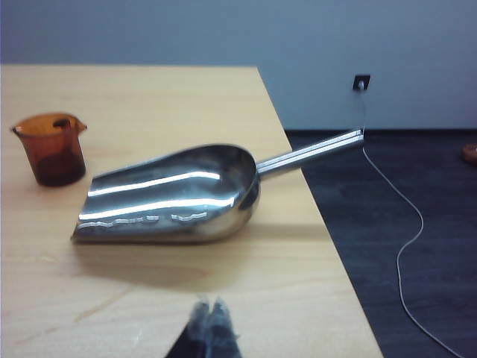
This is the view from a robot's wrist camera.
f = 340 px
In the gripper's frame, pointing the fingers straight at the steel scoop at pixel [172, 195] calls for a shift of 0.061 metres left and 0.099 metres down.
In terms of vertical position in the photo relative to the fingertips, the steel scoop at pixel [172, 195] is further up.
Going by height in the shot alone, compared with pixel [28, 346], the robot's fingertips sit higher.
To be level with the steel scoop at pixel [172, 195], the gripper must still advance 0.199 metres.
